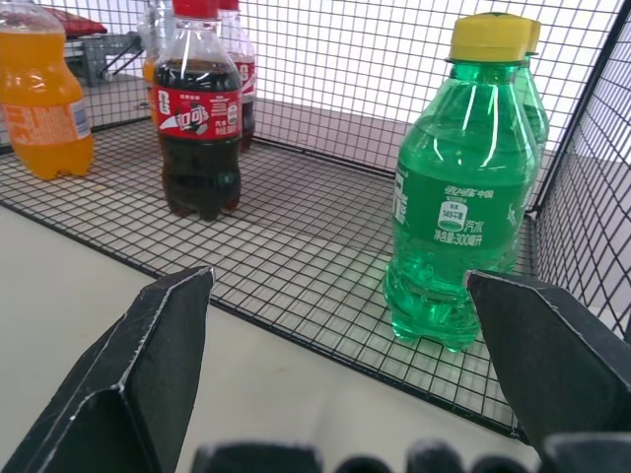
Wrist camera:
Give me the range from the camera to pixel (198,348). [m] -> 0.088
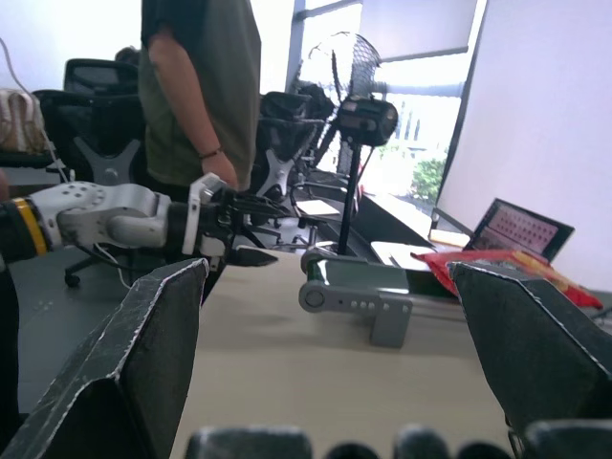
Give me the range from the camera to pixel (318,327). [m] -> 0.476
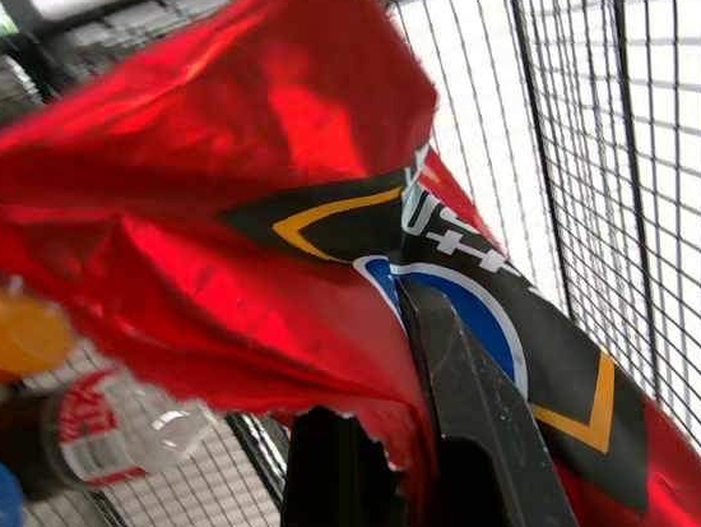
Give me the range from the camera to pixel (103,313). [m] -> 0.069
